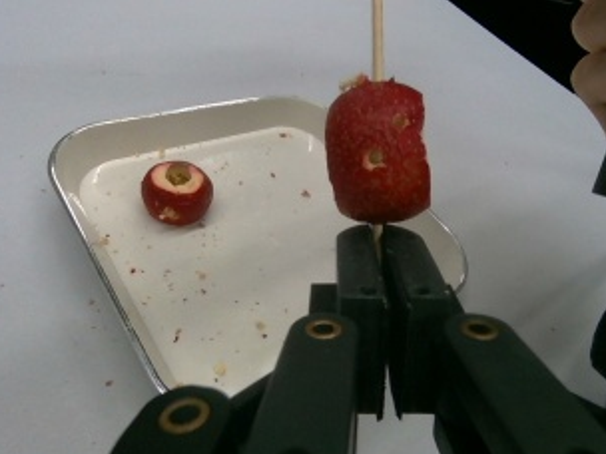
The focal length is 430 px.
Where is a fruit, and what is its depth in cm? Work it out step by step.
Location: (176, 188)
Endpoints: (142, 193), (212, 193)
Apparent size = 212 - 142 = 70 px
Real size ~ 2.8 cm
Distance = focal length * real size / apparent size = 430 * 2.8 / 70 = 17.2 cm
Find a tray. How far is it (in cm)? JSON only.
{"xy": [208, 281], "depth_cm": 17.7}
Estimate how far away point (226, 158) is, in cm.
22.7
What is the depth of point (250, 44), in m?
0.317
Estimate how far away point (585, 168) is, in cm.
34.5
